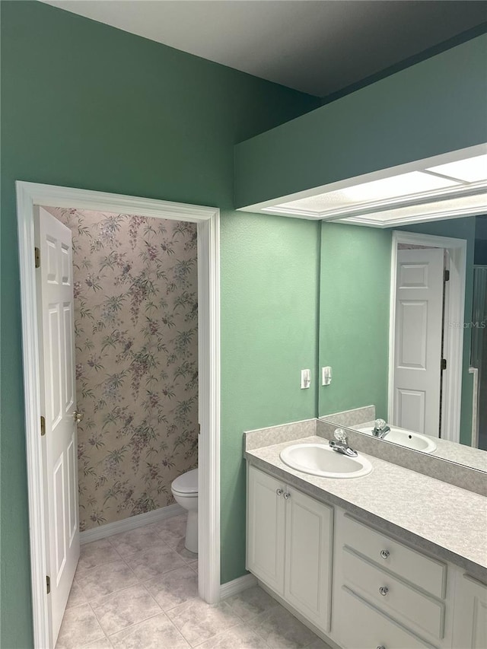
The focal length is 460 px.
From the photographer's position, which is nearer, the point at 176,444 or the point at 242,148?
the point at 242,148

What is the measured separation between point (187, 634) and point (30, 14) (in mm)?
2875

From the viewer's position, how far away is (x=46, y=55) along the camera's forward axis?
1.88m

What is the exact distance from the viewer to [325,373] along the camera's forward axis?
2.81 meters

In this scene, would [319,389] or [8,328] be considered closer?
[8,328]

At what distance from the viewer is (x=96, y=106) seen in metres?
2.01

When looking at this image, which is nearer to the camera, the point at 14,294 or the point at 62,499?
the point at 14,294

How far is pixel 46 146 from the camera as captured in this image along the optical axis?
1900 millimetres

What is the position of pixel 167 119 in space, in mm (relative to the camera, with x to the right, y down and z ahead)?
(-368, -985, 2213)

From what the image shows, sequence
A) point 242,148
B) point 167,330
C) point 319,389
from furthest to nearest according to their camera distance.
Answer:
1. point 167,330
2. point 319,389
3. point 242,148

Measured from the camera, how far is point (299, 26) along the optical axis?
2.04m

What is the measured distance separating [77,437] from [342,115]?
249 centimetres

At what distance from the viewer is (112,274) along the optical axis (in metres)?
3.22

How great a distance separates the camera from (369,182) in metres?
1.92

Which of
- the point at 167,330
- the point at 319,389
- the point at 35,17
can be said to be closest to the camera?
the point at 35,17

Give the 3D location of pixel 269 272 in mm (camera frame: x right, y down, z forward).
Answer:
(149, -293, 2604)

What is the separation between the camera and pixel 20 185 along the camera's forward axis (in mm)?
1831

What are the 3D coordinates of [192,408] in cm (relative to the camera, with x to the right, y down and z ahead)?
(-41, 68, 369)

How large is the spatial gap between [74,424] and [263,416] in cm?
115

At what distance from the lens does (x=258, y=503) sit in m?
2.53

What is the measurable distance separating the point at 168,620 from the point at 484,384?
1961mm

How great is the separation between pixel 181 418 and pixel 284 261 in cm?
164

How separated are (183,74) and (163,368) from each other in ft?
6.65
